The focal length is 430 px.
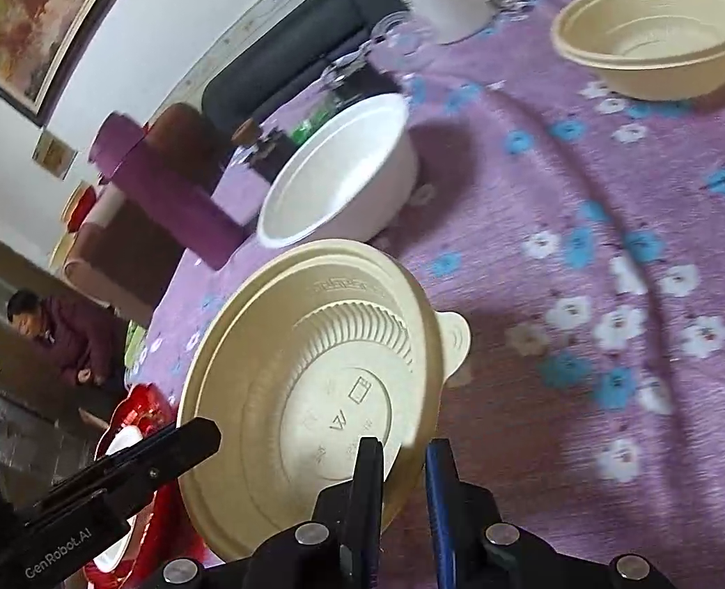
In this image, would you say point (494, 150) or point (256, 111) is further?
point (256, 111)

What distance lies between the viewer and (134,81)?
1.730m

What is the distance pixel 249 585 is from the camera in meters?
0.059

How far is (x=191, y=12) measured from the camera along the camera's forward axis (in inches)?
58.10

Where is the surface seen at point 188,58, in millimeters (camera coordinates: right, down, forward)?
(-823, -1110, 1663)

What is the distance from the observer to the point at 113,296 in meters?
1.386

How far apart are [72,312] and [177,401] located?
1.924 metres

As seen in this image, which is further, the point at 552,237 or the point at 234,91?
the point at 234,91

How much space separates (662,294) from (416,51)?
0.470 m

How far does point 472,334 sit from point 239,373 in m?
0.126

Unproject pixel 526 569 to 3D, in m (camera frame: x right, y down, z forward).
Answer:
(0.028, 0.047, 0.059)

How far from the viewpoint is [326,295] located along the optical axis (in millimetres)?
210

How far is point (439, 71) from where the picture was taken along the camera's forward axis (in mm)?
415

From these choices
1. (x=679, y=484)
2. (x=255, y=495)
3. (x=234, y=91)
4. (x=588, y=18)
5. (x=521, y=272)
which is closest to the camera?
(x=679, y=484)

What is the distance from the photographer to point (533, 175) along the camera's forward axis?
0.768 ft

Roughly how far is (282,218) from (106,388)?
2.038 metres

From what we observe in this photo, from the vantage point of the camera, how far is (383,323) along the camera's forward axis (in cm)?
19.4

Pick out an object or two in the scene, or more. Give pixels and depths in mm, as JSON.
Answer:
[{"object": "person", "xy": [62, 339], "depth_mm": 1766}, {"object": "plate", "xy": [320, 373], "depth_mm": 214}]
